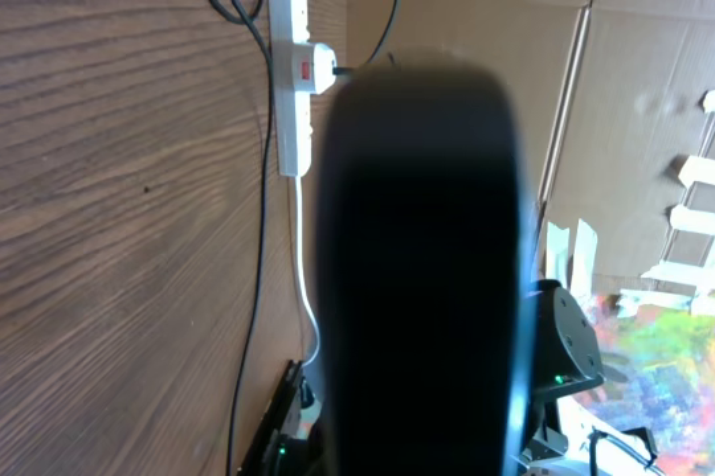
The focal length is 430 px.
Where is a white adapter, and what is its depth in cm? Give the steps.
Location: (303, 60)
Edges: (274, 89), (329, 86)
Size in pixels = √((329 - 274)² + (89 - 86)²) = 55 px
Actual size ≈ 5.9 cm
Depth = focal length · actual size / size in pixels = 430 · 5.9 / 55 = 46.1 cm
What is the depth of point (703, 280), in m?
1.066
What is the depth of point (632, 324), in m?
1.127
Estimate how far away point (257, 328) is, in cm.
48.7
